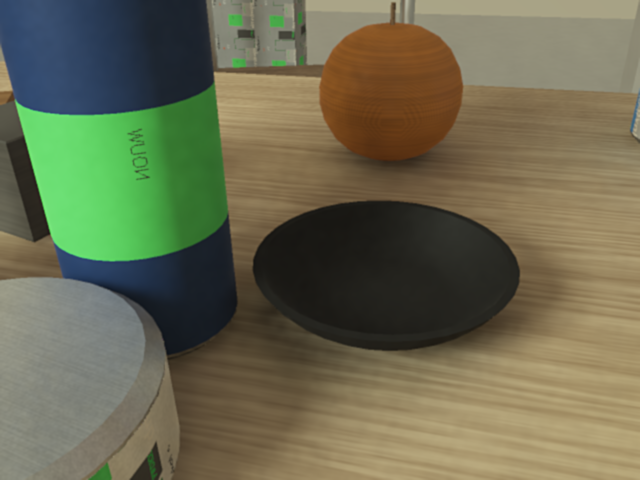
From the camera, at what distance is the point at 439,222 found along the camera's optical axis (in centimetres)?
23.6

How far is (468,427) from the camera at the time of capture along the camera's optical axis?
0.550 ft

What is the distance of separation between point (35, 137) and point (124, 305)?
49 millimetres

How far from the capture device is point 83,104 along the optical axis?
0.486 ft

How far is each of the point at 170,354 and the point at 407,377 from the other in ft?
0.24

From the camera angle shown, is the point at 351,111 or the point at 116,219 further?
the point at 351,111

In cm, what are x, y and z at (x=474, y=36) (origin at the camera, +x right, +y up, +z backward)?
(88.6, 116.7, -355.8)

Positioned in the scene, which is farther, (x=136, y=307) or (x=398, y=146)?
(x=398, y=146)

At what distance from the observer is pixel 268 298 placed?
189mm

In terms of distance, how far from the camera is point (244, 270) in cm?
23.9

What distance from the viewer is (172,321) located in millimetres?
183

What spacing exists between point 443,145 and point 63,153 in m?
0.24

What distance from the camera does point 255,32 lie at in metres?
1.37

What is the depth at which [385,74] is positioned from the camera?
286 millimetres

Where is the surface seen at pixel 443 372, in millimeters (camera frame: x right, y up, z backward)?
(37, -40, -187)

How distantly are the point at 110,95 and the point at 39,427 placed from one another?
0.249 feet

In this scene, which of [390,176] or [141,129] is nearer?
[141,129]
